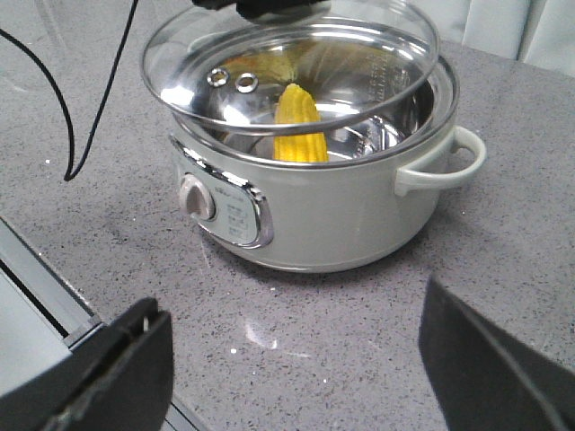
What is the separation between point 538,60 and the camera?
2.079ft

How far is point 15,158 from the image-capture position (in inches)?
20.91

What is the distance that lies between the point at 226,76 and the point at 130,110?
23.7 cm

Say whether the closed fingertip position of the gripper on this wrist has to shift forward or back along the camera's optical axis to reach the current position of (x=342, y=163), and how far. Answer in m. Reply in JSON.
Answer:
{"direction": "forward", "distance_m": 0.173}

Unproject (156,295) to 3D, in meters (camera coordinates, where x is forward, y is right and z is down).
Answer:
(0.383, -0.110, 0.078)

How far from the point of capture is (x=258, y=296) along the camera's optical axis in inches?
14.89

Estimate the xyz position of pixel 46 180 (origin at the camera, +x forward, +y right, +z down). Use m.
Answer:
(0.500, -0.267, -0.028)

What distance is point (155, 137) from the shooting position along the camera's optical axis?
550mm

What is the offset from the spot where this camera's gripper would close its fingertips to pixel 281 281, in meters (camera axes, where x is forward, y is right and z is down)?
(0.272, -0.006, 0.035)

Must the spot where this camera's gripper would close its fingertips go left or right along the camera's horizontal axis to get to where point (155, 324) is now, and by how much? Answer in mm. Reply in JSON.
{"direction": "left", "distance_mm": 33}

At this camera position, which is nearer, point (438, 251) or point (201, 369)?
point (201, 369)

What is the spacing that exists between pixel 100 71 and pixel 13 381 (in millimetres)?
485

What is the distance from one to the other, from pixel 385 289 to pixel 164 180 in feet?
0.872

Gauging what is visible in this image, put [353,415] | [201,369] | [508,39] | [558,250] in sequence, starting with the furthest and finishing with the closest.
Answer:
[508,39]
[558,250]
[201,369]
[353,415]

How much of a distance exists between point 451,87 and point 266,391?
268 mm

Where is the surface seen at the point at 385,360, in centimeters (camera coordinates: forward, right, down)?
(33.4, 7.6, 11.7)

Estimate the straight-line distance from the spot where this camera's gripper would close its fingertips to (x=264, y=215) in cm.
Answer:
20.7

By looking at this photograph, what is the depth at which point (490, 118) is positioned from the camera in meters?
0.553

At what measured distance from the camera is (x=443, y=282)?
38.2cm

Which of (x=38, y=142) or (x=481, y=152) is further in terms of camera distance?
(x=38, y=142)

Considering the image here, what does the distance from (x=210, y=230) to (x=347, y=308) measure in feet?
0.427

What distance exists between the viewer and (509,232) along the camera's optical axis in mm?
419

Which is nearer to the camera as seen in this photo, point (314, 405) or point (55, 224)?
point (314, 405)

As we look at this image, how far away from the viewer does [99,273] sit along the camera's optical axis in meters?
0.403

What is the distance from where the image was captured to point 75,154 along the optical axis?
53.1 centimetres

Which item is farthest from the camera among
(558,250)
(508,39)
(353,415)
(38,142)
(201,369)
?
(508,39)

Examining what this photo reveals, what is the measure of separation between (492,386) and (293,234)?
256 mm
